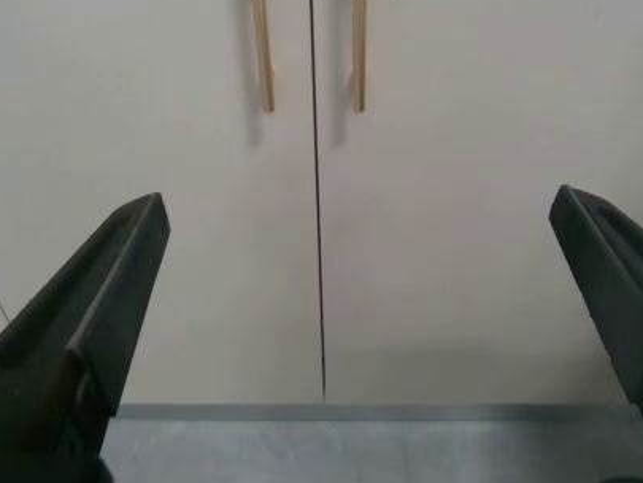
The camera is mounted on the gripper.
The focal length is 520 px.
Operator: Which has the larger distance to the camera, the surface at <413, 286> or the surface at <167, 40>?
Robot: the surface at <413, 286>
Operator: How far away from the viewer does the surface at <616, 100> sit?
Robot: 0.450 meters
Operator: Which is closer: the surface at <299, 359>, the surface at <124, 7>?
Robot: the surface at <124, 7>
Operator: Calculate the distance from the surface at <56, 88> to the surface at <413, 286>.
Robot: 0.409 meters
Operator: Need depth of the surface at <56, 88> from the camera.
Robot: 0.452 meters
